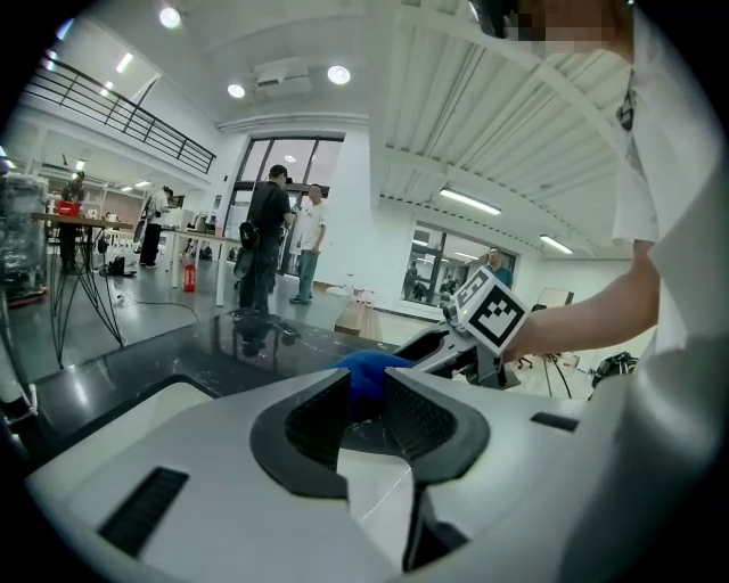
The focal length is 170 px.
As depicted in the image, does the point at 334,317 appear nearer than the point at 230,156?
Yes

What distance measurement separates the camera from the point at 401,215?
440.9 centimetres

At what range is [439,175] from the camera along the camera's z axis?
239.8cm

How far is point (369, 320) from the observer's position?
3.294 meters

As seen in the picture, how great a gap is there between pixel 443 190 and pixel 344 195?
2760mm

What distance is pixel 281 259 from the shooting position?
4.845 m

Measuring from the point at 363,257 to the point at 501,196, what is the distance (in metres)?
3.416

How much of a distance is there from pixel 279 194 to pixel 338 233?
10.223 ft

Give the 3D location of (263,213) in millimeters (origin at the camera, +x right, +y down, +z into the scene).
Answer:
(-957, -700, 1412)

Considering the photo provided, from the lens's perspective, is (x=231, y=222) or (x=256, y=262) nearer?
(x=256, y=262)

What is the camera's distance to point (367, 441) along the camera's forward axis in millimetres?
158

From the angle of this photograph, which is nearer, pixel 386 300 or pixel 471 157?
pixel 471 157

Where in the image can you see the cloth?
[362, 368]

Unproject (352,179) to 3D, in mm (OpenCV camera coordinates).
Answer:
(-349, -2981, 4264)

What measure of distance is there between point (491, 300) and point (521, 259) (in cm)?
624.2

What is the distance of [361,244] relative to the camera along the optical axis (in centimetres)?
451.6

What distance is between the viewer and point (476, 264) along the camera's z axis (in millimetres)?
4685

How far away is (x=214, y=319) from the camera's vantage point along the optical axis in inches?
13.23
